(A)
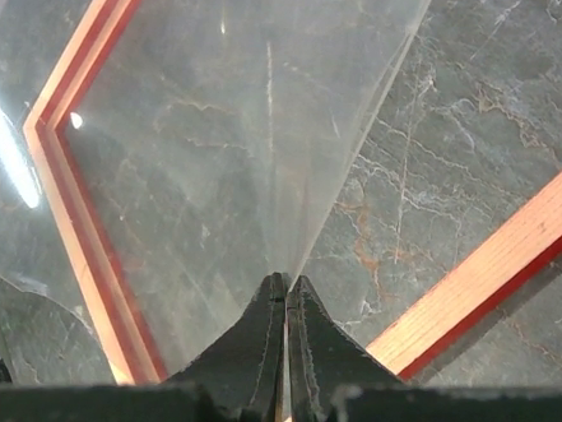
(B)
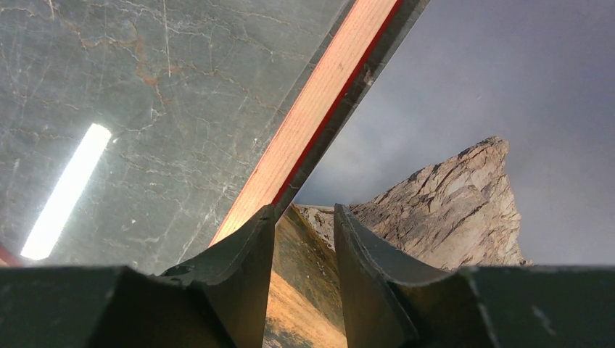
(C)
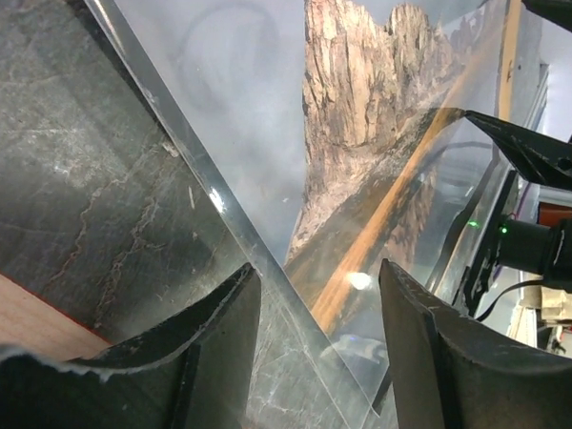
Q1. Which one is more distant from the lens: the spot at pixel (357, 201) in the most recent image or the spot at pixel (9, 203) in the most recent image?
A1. Probably the spot at pixel (357, 201) in the most recent image.

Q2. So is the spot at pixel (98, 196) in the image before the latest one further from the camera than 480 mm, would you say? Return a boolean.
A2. False

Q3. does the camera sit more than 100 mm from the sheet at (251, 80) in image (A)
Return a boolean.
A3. True

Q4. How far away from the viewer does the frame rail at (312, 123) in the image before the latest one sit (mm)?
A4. Around 155 mm.

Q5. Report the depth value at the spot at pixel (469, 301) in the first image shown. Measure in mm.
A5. Roughly 195 mm from the viewpoint.

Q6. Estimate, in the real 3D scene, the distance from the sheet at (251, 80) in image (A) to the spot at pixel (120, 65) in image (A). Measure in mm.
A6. It comes to 136 mm.

